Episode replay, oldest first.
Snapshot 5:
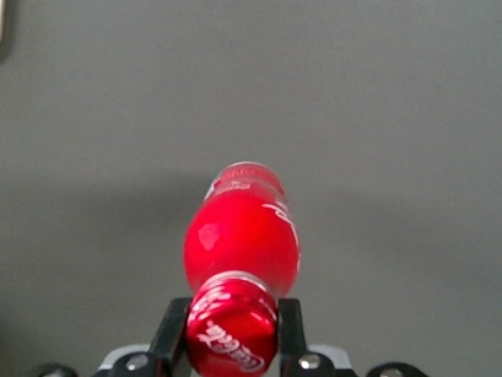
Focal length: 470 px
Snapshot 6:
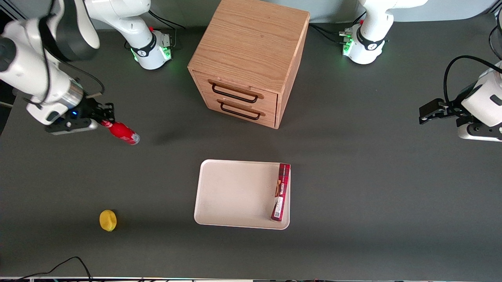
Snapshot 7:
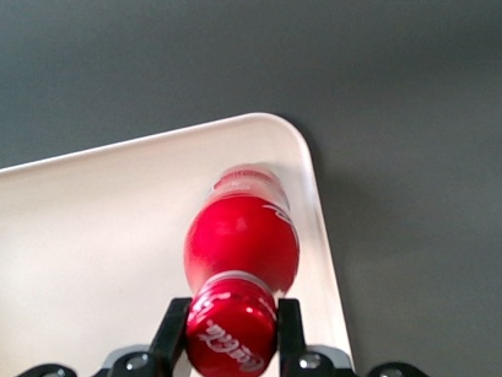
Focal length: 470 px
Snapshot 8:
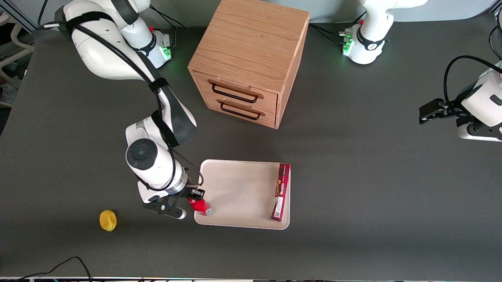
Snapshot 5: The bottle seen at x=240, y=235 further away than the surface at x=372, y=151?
Nope
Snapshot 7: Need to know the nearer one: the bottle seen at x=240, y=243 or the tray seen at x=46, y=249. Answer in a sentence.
Between the bottle seen at x=240, y=243 and the tray seen at x=46, y=249, the one closer to the camera is the bottle.
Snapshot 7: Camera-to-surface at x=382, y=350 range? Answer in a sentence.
From where the picture was taken, the surface at x=382, y=350 is about 32.5 centimeters away.
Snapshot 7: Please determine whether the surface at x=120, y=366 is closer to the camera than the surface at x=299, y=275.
Yep
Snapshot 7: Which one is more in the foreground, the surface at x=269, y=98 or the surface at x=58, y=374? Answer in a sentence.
Between the surface at x=269, y=98 and the surface at x=58, y=374, the lens is nearest to the surface at x=58, y=374.
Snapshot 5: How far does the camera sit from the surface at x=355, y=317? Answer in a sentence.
Relative to the camera, the surface at x=355, y=317 sits at a depth of 48.9 centimeters.
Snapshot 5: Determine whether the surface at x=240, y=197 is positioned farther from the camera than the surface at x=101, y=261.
Nope
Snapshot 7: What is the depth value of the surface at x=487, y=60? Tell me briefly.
The depth of the surface at x=487, y=60 is 30.4 centimeters.
